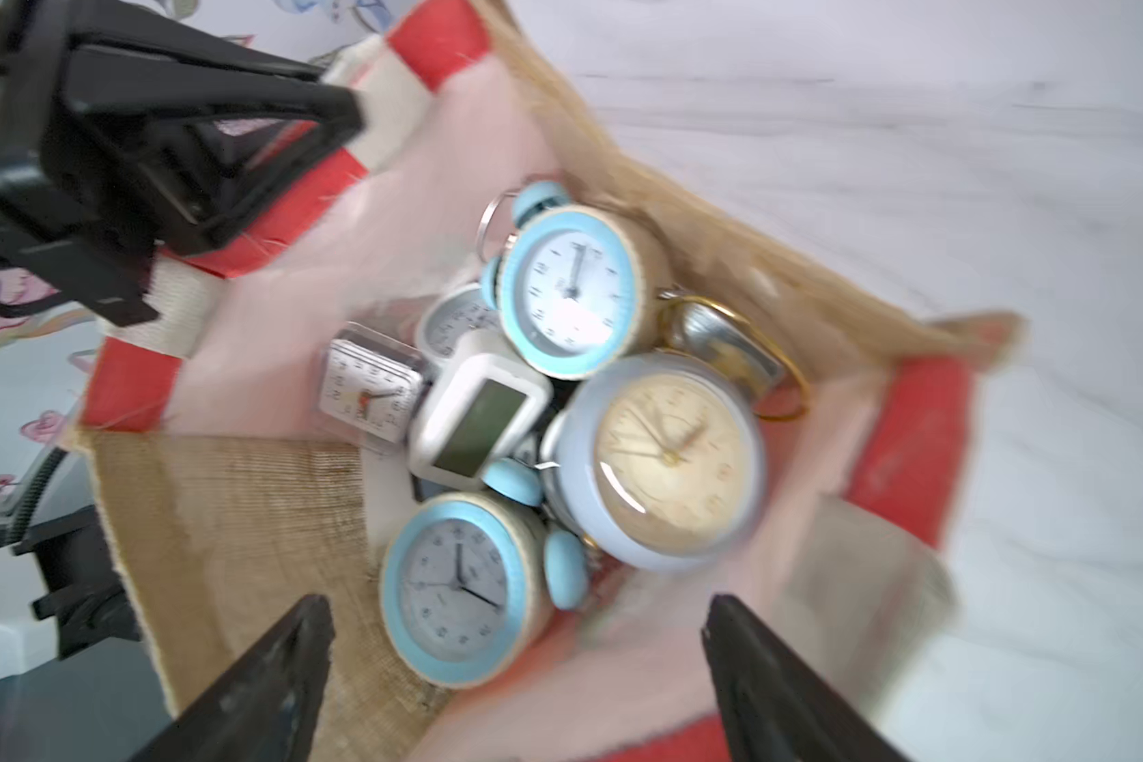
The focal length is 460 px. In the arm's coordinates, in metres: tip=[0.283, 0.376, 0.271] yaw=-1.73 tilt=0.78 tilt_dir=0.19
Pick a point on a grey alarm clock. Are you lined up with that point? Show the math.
Grey alarm clock: pixel (663, 461)
Spot straight below the gripper: (611, 552)
Gap right in the image: about 0.028 m
Gap up in the image: about 0.037 m
Image right, in the arm's axes = (cos(yaw), sin(yaw)) = (cos(-1.73), sin(-1.73)) = (-0.159, -0.987)
Image up, in the arm's axes = (-sin(yaw), cos(yaw)) = (0.987, -0.159)
Move = gap right * image right + gap up * image up = 0.028 * (-0.159, -0.987) + 0.037 * (0.987, -0.159) = (0.032, -0.034) m
Goal = tip + move = (0.283, 0.376) + (0.032, -0.034) = (0.315, 0.342) m
Distance to move = sqrt(0.032^2 + (-0.034)^2) = 0.047 m
Lined up (within 0.02 m)? 0.047 >= 0.02, so no
